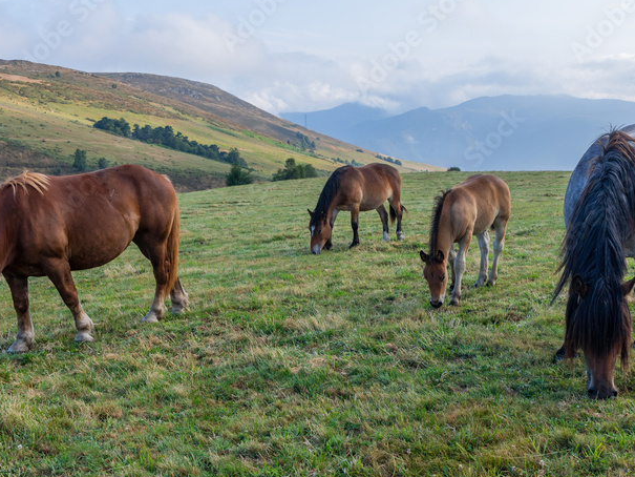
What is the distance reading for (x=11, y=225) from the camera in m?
6.72

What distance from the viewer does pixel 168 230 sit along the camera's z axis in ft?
27.1

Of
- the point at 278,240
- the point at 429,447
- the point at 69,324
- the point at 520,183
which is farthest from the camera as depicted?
the point at 520,183

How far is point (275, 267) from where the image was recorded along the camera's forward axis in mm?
12517

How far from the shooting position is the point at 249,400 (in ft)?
17.2

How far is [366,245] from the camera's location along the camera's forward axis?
14751mm

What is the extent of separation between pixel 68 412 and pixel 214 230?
15915 mm

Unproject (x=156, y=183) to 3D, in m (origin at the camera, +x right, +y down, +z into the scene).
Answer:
(-2.66, -0.94, 8.14)

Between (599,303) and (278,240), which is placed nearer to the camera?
(599,303)

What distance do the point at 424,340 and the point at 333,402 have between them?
1.88 metres

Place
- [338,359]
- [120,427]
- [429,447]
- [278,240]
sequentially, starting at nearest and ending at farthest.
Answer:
1. [429,447]
2. [120,427]
3. [338,359]
4. [278,240]

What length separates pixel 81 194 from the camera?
7.38 m

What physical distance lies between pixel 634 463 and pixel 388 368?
8.63 ft

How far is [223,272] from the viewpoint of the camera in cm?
1233

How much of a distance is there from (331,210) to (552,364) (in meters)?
9.67

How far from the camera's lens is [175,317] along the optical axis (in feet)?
27.9

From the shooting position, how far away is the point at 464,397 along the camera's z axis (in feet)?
15.8

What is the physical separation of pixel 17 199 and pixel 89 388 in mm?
2902

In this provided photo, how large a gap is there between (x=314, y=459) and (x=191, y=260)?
1159 cm

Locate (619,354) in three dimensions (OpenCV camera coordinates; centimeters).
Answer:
(300, 114, 470)

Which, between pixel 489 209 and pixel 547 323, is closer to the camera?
pixel 547 323

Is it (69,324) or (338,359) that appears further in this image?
(69,324)

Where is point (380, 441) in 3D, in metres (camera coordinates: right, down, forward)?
(0.54, 1.70, 4.17)
